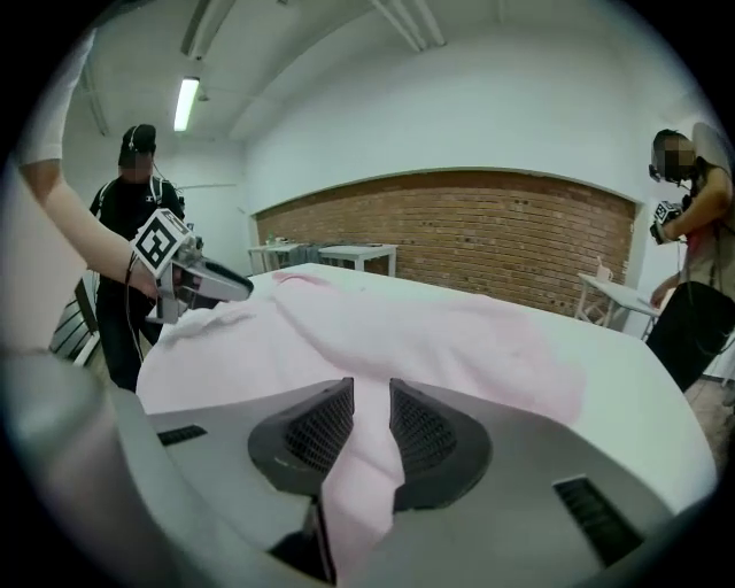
Prompt: Which one's nearer, the point at (249, 157) or the point at (387, 160)? Tell me briefly.
Response: Pretty sure it's the point at (387, 160).

Prompt: If I'm looking through this camera, how far away is the point at (427, 165)? Give it in m. Tell me briefly.
Response: Somewhere near 1.18 meters.

Prompt: In this picture, how far from the camera is the point at (231, 219)? Give it in m. Tell me briefly.
Response: The point at (231, 219) sits about 2.84 meters away.

Prompt: Where along the depth axis is the point at (401, 248), counting from the camera? Give it in m. Tell me briefly.
Response: Depth: 1.69 meters.

Prompt: From the camera, how far is the point at (236, 217)? Give it in m. Tell me briefly.
Response: The depth is 2.90 meters.

